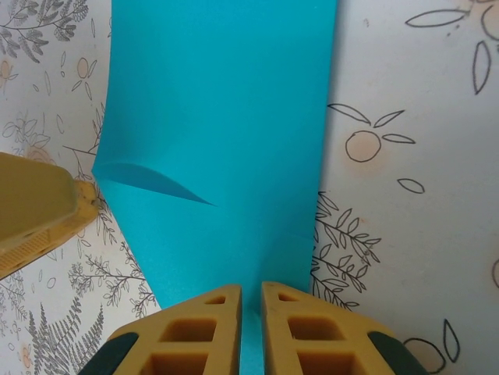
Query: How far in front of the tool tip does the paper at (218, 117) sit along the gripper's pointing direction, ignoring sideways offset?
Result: Roughly 3 centimeters ahead of the tips.
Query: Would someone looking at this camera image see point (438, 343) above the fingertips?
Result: No.
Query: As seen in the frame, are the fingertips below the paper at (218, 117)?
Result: Yes.
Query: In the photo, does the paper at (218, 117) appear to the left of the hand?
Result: Yes.
